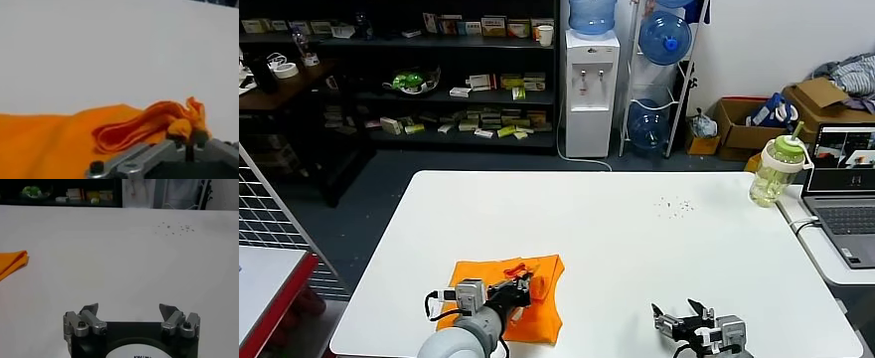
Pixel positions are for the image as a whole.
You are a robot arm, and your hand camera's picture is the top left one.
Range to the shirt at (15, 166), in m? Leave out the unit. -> 0.275
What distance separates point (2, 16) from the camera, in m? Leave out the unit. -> 0.466
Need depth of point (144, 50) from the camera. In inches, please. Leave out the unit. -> 18.2
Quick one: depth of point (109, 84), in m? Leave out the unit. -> 0.397
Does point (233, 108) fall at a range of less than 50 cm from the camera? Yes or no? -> yes
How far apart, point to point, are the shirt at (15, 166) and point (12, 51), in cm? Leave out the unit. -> 18.7
